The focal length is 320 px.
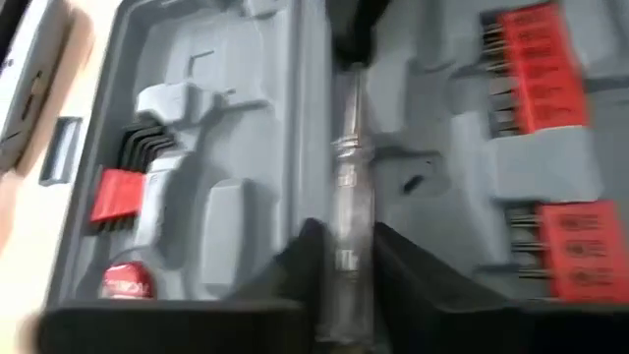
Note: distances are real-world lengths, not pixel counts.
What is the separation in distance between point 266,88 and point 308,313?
12.0 centimetres

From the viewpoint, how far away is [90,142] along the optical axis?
0.174 m

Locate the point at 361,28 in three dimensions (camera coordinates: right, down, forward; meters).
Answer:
(0.018, -0.060, 0.126)

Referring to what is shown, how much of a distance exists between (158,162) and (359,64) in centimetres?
10.8

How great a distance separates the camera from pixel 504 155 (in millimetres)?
102

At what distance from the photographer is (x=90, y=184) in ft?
0.552

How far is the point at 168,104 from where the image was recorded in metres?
0.167

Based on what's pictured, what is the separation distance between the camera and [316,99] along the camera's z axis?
5.09 inches

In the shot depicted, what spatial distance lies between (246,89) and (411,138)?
0.299 feet

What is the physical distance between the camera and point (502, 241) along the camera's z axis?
3.93 inches

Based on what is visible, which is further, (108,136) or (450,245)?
(108,136)

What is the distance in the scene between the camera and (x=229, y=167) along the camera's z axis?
0.159 metres

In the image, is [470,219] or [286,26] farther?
[286,26]

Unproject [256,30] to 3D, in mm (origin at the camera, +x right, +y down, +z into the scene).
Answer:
(-33, -81, 173)

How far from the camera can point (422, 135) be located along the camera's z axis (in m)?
0.119

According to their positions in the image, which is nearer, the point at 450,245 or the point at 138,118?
the point at 450,245

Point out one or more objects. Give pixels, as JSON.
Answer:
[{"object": "clear handle", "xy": [349, 198]}]

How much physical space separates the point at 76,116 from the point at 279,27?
16.7 centimetres
